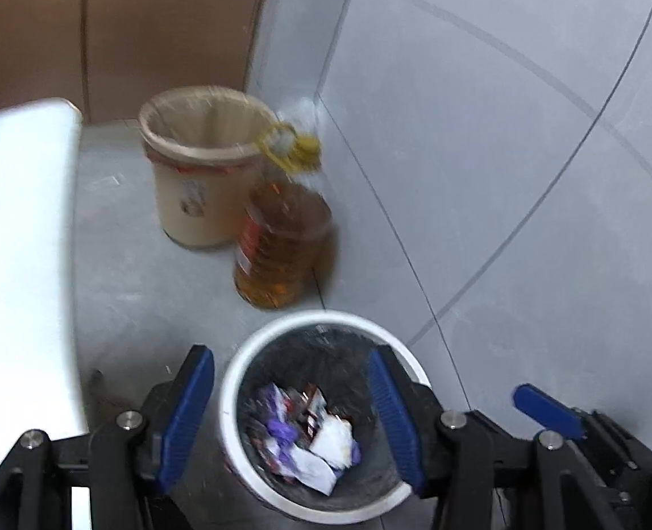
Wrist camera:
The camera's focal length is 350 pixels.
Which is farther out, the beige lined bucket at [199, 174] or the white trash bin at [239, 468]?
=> the beige lined bucket
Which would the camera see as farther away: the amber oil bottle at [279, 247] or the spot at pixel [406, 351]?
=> the amber oil bottle at [279, 247]
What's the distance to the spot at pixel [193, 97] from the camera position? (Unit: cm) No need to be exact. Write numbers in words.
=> sixty-five centimetres
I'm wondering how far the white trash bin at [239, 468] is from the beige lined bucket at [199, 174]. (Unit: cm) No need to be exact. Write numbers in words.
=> forty-seven centimetres
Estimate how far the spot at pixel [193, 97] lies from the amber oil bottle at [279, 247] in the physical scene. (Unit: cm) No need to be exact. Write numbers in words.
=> forty centimetres
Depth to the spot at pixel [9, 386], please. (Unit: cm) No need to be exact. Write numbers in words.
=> ten centimetres
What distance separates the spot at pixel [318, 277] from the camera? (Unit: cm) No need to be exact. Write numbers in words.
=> seventy-eight centimetres
